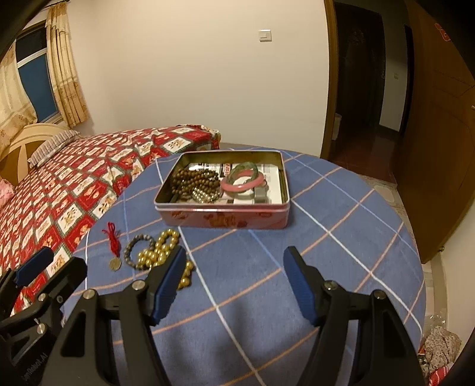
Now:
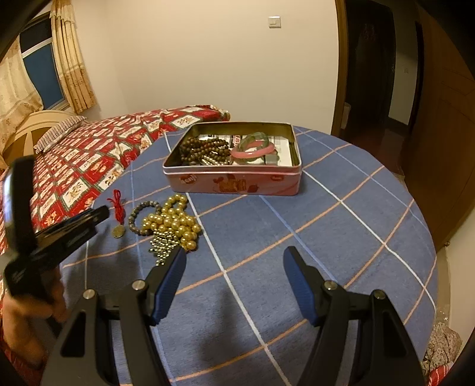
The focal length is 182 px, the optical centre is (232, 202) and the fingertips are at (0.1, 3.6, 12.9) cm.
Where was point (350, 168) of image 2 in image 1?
[340, 195]
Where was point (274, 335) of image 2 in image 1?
[263, 362]
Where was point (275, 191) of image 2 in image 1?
[264, 225]
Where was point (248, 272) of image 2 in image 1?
[238, 307]
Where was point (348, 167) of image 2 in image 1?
[338, 195]
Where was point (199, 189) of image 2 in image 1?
[191, 224]
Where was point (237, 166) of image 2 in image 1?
[225, 204]
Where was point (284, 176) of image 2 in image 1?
[272, 213]
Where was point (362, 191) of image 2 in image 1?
[350, 219]
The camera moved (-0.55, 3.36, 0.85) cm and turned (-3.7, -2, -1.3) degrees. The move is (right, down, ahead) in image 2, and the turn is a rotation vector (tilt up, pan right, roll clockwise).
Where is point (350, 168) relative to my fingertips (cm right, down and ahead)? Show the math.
Match in image 1: (340, 195)
Lens distortion: too large to triangulate
Estimated depth: about 26.6 cm
Right of the camera: about 20.8 cm
Down from the camera: about -6.0 cm
Offset = (right, down, depth) - fingertips = (20.8, -6.0, 26.6) - (0.1, 3.6, 12.9) = (20.7, -9.6, 13.7) cm
Between the fingers? no
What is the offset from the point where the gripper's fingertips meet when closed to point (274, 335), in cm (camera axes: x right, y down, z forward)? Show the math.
Match in image 1: (263, 362)
Lens distortion: large, but it has little effect on this depth
Without the rotation = (263, 362) rotated by (3.7, 2, 1.3) degrees = (264, 344)
Disparity in x = 264 - 274 = -10 px
Pixels from centre = 264 - 232 = 32 px
Depth = (focal length * move right - pixels from centre * move ahead) / disparity = (182 * (-0.55) - 32 * 0.85) / (-10) = (-100.1 - 27.2) / (-10) = -127.3 / (-10) = 12.7 cm
Right of the camera: about 3.7 cm
Down from the camera: about 11.8 cm
Offset = (right, down, depth) - fingertips = (3.7, 11.8, 12.7) - (0.1, 3.6, 12.9) = (3.6, 8.2, -0.2) cm
Between the fingers? no
